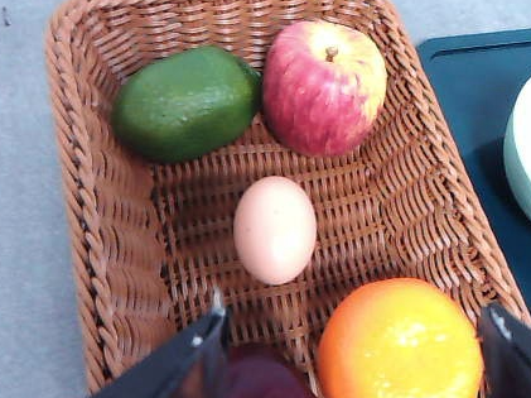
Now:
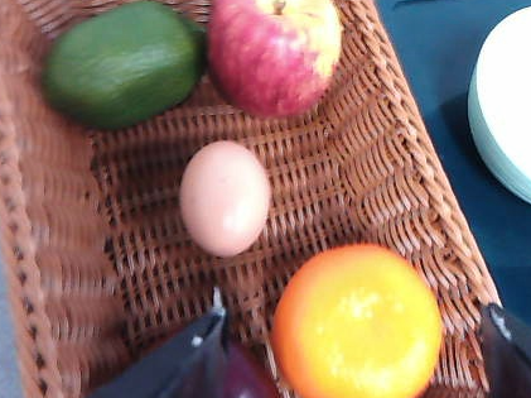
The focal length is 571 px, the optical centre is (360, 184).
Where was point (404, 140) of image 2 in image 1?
[445, 180]
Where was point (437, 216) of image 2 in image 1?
[476, 253]
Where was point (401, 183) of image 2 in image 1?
[441, 221]
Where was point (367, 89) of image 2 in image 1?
[409, 131]
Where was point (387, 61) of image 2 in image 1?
[429, 106]
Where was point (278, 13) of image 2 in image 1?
[330, 60]
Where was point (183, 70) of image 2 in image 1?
[241, 110]
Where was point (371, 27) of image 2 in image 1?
[414, 74]
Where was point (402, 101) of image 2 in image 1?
[444, 143]
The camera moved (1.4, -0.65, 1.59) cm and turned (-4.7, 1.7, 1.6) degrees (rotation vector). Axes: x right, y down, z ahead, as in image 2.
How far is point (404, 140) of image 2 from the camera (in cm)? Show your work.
Same point in image 1: (445, 180)
Lens distortion: small
Corrected for the turn = (445, 180) rotated by (4.7, -1.7, -1.6) degrees = (427, 131)
Parallax in x = 427 - 404 = 23 px
Pixels from centre = 427 - 360 = 67 px
Depth = (focal length * move right - pixels from centre * move ahead) / parallax = (571 * 1.4 - 67 * 1.59) / 23 = (799.4 - 106.53) / 23 = 692.87 / 23 = 30.1 cm
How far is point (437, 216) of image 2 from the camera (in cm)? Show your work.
Same point in image 1: (476, 253)
Lens distortion: small
Corrected for the turn = (476, 253) rotated by (4.7, -1.7, -1.6) degrees = (459, 203)
Parallax in x = 459 - 437 = 22 px
Pixels from centre = 459 - 360 = 99 px
Depth = (focal length * move right - pixels from centre * move ahead) / parallax = (571 * 1.4 - 99 * 1.59) / 22 = (799.4 - 157.41) / 22 = 641.99 / 22 = 29.2 cm
